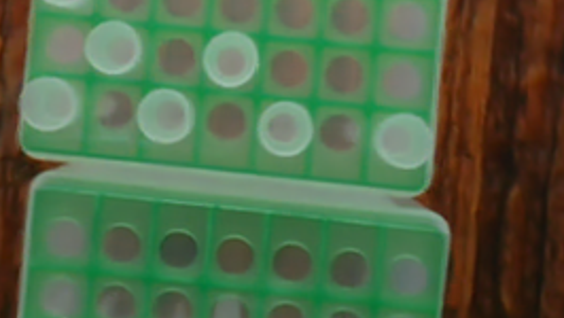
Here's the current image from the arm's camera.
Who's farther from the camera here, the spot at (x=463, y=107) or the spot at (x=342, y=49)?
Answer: spot at (x=463, y=107)
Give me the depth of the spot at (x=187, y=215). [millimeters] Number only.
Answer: 269
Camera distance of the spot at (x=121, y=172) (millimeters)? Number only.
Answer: 271
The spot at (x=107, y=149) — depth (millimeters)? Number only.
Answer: 268
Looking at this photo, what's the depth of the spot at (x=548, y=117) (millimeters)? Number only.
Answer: 413
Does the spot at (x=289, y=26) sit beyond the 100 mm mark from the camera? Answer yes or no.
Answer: Yes
